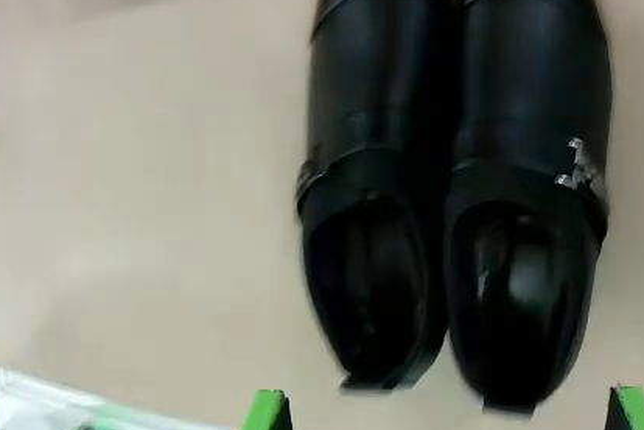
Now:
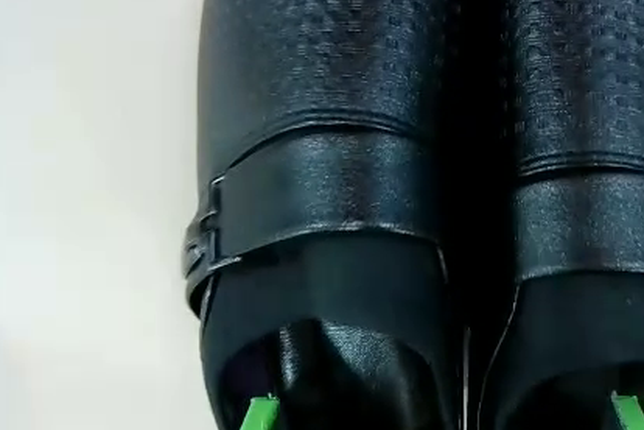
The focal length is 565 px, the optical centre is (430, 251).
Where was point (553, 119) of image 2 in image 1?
[467, 100]
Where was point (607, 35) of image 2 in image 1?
[495, 60]
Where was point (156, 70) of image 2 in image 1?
[279, 99]
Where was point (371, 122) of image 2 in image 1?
[385, 104]
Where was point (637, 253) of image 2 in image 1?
[501, 153]
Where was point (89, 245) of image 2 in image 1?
[227, 206]
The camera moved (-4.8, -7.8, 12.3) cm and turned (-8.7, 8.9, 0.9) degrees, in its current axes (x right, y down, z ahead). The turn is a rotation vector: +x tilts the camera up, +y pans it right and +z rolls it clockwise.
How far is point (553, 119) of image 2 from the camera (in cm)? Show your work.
In image 1: (467, 100)
Lens distortion: small
With the camera's turn undone = (467, 100) rotated by (8.7, -8.9, -0.9) degrees = (375, 3)
Shift in x = 375 - 553 = -178 px
Pixels from centre = 375 - 430 = -55 px
Depth = (focal length · move right - pixels from centre · move ahead) / shift = (565 · (-4.8) - (-55) · 12.3) / (-178) = (-2712 - (-676.5)) / (-178) = -2035.5 / (-178) = 11.4 cm
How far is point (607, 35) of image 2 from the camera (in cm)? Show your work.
In image 1: (495, 60)
Lens distortion: too large to triangulate
Estimated depth ≈ 11.4 cm
